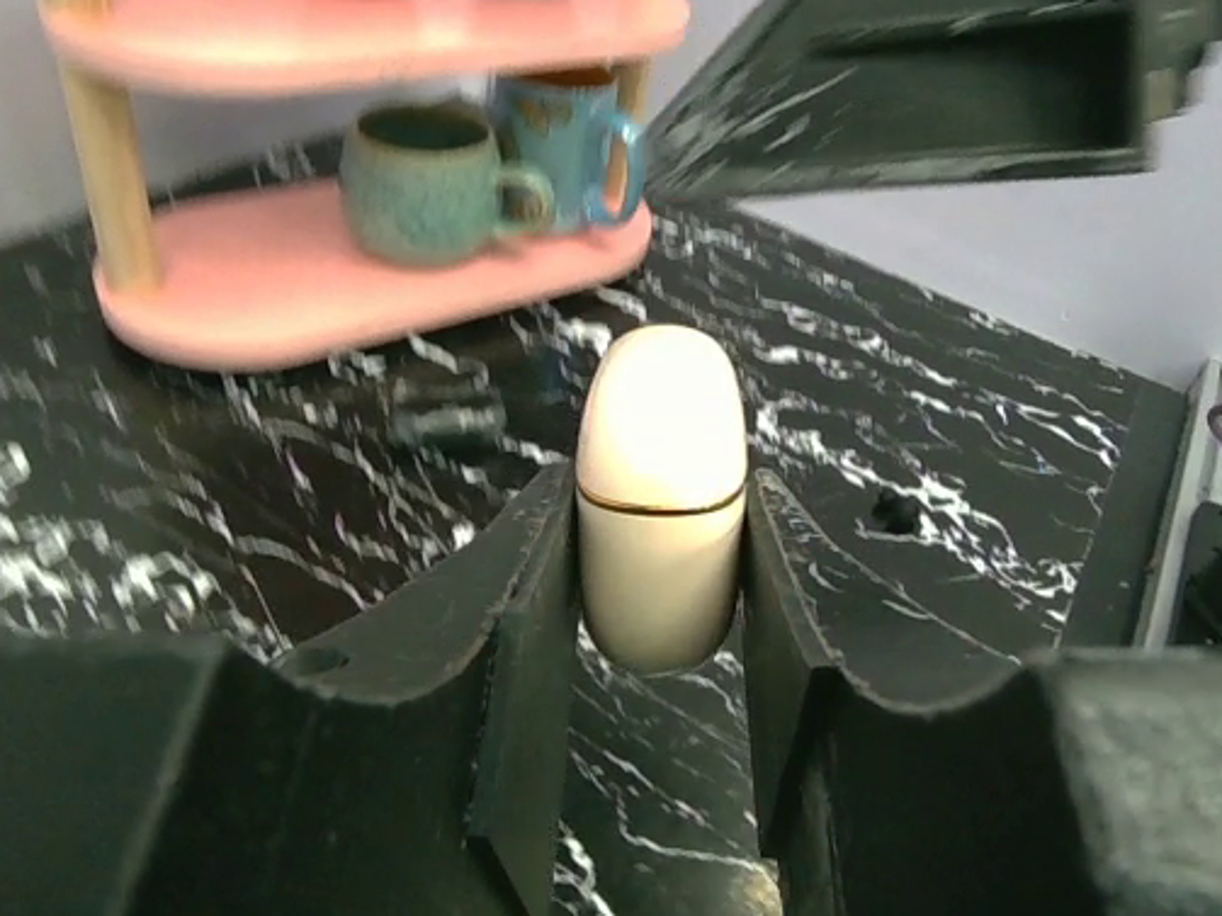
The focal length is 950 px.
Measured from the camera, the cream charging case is 121 millimetres away.
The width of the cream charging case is 21 millimetres.
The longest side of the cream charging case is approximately 48 millimetres.
